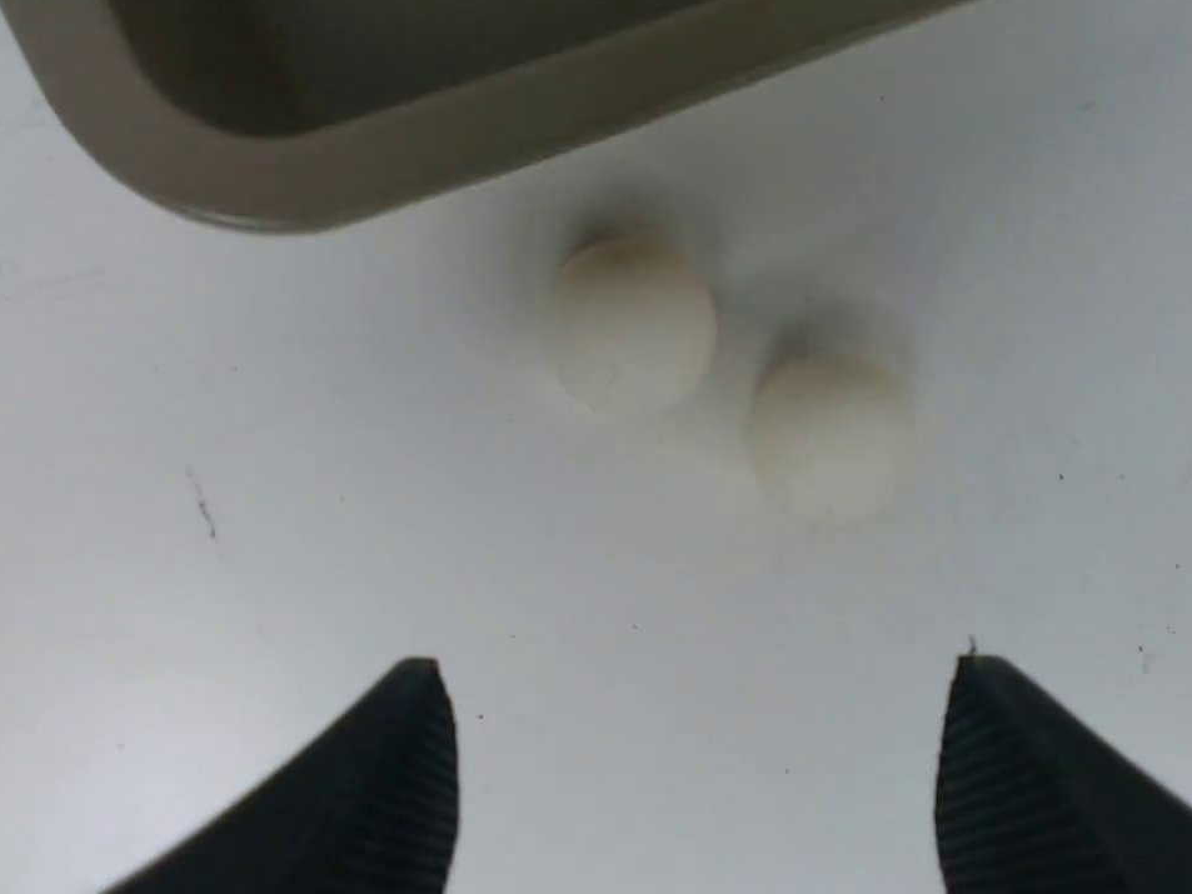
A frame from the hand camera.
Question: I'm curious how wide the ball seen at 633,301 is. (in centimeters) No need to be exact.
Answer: My estimate is 4 cm.

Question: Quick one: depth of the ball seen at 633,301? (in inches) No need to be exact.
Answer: 9 in.

